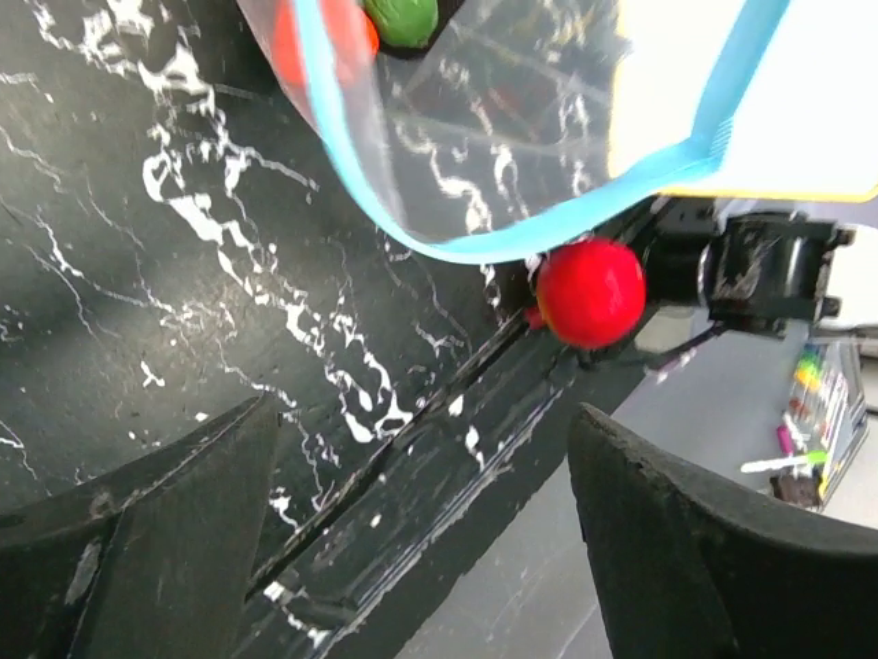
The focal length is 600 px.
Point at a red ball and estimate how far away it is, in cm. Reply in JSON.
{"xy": [589, 288], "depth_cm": 36.2}
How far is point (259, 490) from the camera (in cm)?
13.1
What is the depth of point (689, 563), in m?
0.075
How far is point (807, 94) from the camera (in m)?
0.429
